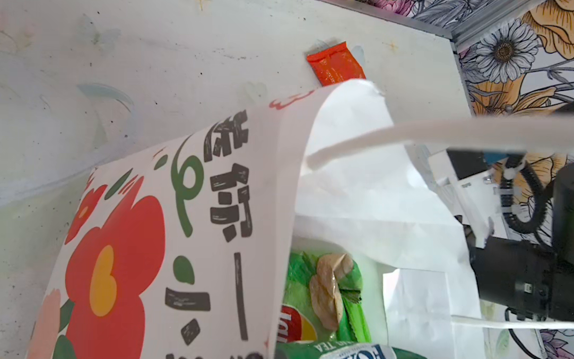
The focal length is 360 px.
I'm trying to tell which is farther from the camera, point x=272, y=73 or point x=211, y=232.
point x=272, y=73
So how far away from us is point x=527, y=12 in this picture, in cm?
roughly 75.8 cm
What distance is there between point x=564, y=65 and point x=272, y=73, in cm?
roughly 59.5 cm
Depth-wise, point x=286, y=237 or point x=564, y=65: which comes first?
point x=286, y=237
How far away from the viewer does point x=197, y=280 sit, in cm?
roughly 11.0 cm
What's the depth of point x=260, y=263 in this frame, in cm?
roughly 9.5 cm
